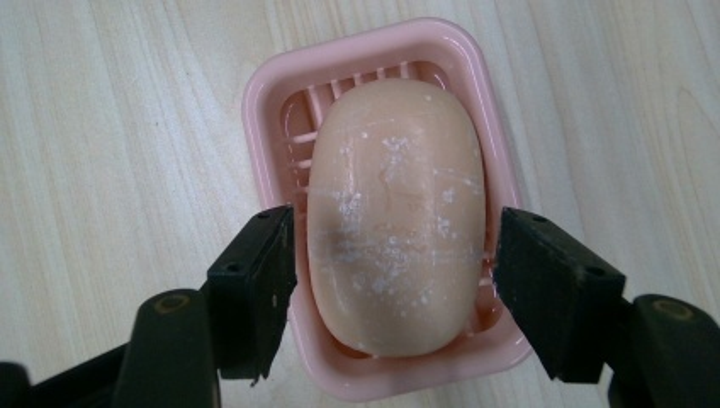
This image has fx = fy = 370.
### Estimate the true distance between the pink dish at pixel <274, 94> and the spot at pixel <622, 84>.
About 14.2 cm.

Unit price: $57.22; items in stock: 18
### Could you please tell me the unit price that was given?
It is $57.22.

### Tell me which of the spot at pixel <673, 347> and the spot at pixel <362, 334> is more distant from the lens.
The spot at pixel <362, 334>.

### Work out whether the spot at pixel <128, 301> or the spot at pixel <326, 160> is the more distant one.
The spot at pixel <128, 301>.

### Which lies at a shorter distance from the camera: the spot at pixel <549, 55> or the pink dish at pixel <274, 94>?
The pink dish at pixel <274, 94>.

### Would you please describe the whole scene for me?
A smooth, rounded bar that looks like soap, with white flecks on its surface, rests in a shallow holder on a pale wood-grain surface. The black fingers of a gripper reach in from the lower left and lower right, one on either side of it.

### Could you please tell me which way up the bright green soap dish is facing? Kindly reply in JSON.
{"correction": "The soap dish is pink, not bright green.", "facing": "open side up"}

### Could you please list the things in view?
Soap bar, pink dish, black gripper fingers, wood-grain surface.

